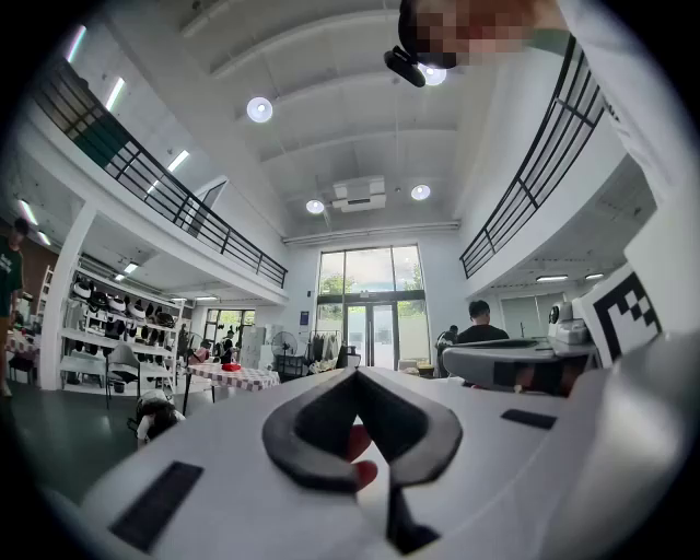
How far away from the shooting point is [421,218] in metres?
5.213

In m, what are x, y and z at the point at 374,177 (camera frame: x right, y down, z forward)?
(0.600, -2.743, 3.936)

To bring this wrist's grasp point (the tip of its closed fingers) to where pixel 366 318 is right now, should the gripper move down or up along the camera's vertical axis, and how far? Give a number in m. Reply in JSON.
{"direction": "down", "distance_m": 1.120}

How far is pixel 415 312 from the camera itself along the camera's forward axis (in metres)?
4.779

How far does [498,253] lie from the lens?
3.018 m

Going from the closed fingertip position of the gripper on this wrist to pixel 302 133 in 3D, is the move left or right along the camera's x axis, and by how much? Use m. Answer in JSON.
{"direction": "left", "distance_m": 1.290}

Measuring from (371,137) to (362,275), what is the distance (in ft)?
13.065

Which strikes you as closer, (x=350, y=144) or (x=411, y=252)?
(x=350, y=144)

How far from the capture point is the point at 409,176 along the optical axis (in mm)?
4294

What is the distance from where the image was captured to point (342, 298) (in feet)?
17.290

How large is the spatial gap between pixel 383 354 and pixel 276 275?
4.240 meters

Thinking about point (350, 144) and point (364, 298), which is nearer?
point (350, 144)

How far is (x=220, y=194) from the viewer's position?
3.195 m

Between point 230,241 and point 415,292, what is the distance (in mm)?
5362

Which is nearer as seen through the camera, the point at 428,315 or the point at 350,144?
the point at 350,144

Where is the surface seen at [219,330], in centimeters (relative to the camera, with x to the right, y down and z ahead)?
(-549.6, 207.5, 560.3)

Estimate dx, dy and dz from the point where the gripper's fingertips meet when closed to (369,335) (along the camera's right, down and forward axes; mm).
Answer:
(513, 1599, 4734)

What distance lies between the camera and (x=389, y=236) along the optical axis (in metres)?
5.464

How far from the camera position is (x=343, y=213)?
578.1 cm

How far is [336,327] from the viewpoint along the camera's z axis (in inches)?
198.41

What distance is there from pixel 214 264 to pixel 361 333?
13.857ft

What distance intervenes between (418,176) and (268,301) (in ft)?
19.595

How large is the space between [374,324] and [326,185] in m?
4.612

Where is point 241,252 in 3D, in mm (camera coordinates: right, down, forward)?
(-2847, -743, 3746)

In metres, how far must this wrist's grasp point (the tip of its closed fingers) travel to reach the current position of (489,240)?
4.671
